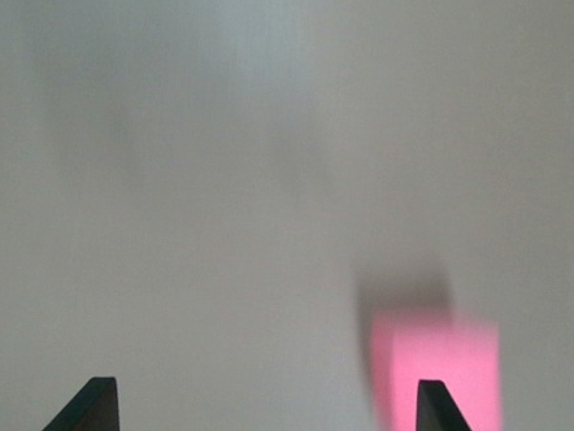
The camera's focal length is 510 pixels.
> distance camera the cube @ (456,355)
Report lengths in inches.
It's roughly 10.5 in from the lens.
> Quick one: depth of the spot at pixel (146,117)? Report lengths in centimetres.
About 32.7 cm.
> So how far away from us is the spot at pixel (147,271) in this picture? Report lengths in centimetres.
Roughly 32.5 cm.
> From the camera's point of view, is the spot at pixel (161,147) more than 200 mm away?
yep
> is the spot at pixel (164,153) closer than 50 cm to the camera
yep
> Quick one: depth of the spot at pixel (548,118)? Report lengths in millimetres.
It's 334 mm away.
